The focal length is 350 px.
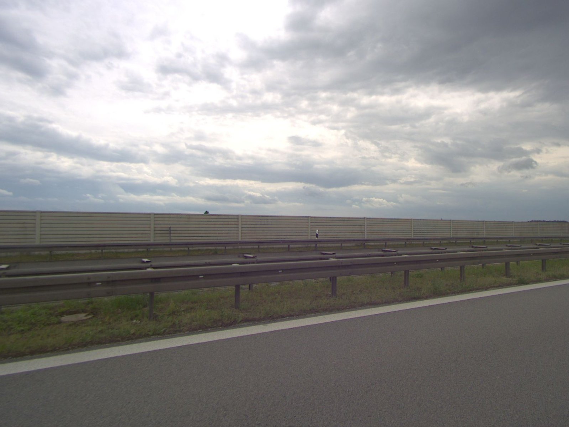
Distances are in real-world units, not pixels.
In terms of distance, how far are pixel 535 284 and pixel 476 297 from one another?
265 centimetres

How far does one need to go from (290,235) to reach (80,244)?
471 inches

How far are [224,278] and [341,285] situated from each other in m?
3.02

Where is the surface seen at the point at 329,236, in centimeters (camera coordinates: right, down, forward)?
(291, 142, 2239)

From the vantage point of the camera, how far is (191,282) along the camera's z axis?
509cm

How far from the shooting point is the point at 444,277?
28.6ft

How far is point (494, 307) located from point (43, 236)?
18.6 m

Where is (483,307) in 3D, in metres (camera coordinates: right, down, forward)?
(3.36, 1.52, 5.81)

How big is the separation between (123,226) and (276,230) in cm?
887

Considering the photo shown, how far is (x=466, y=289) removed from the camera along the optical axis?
283 inches

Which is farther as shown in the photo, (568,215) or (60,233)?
(568,215)

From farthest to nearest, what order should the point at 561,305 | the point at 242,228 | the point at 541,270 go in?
1. the point at 242,228
2. the point at 541,270
3. the point at 561,305

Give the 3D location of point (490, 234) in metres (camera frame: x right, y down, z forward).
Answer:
(18.63, 1.79, 31.13)

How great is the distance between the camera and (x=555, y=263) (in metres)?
11.3

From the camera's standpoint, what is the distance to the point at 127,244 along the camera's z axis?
16.9m

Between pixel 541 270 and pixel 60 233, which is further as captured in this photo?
pixel 60 233

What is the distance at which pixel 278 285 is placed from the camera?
730 cm

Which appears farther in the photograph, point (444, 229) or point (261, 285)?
point (444, 229)

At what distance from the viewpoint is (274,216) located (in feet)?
73.8

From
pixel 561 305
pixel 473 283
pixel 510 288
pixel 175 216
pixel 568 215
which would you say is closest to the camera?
pixel 561 305

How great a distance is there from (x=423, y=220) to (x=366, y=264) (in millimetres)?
24710

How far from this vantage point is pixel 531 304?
601cm

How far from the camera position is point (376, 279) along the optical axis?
832 centimetres
